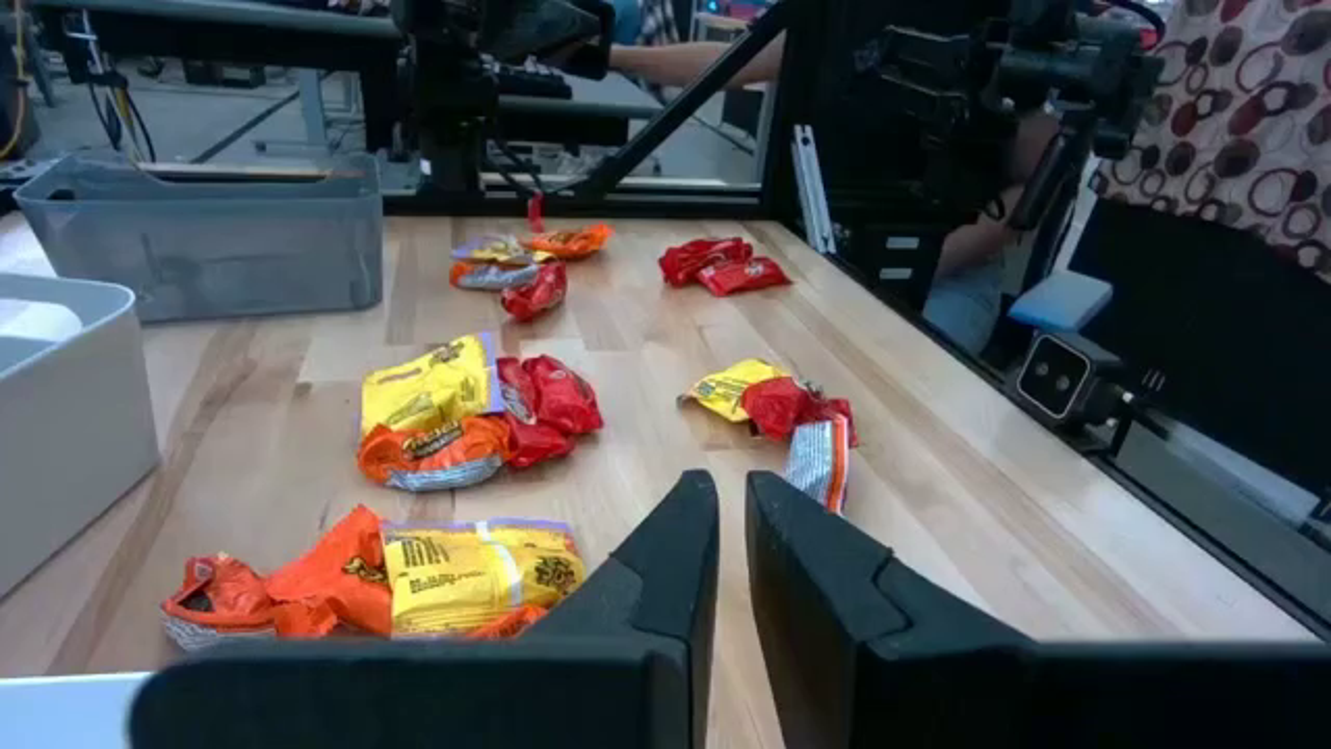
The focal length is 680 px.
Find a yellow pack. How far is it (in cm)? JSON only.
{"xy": [431, 392], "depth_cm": 35.0}
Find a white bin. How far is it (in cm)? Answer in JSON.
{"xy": [75, 406], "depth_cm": 25.9}
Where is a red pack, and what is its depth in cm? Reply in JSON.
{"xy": [699, 252], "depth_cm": 59.4}
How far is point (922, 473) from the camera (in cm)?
37.5
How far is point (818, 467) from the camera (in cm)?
33.3
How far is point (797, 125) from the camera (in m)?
0.741
